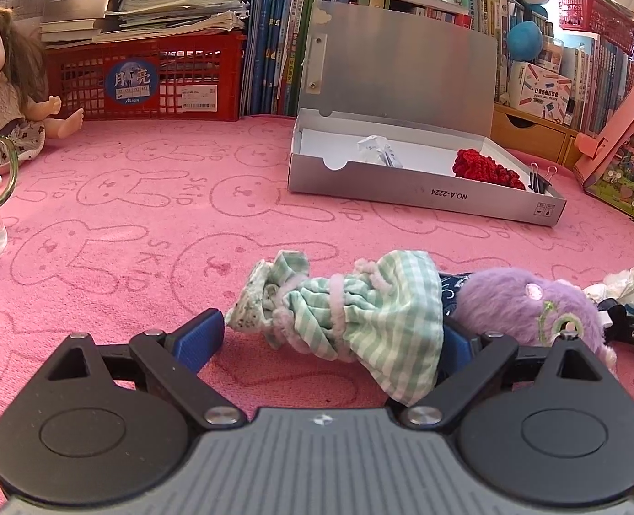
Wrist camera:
(1) Checking: how far is the point at (190, 261) from my camera right now?
Solution: 0.206 m
(2) At what distance from the camera does the pink rabbit-printed bench cloth at (142, 230) appear?
Solution: 0.225 m
(3) Pick the farther one: the green-checked doll dress at (352, 313) or the point at (612, 241).
Solution: the point at (612, 241)
(4) Distance from the green-checked doll dress at (352, 313) to the pink rabbit-printed bench cloth at (142, 230)?
Solution: 0.176 m
(5) Find the depth of the point at (92, 290).
Solution: 0.171 m
(6) What's the range from the camera to the point at (379, 147)?
Solution: 0.309 m
(7) Give me the range from the camera to the point at (310, 183).
Solution: 0.290 m
(8) Relative to the camera, is the point at (235, 55) nearer than the point at (75, 254)? Yes or no?
Solution: no
